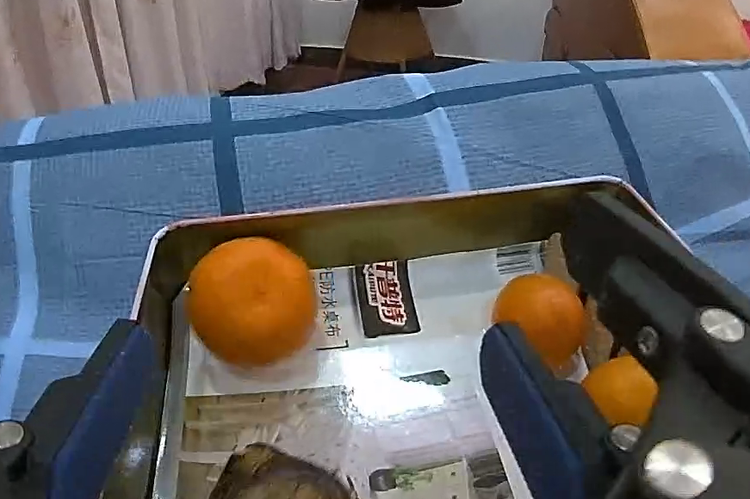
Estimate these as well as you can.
### Would the orange at column 252, row 295 be too wide to fit between fingers spread 20 millimeters apart?
yes

### To be centred horizontally in the shot, must the orange at column 252, row 295 move to the right or to the left?
right

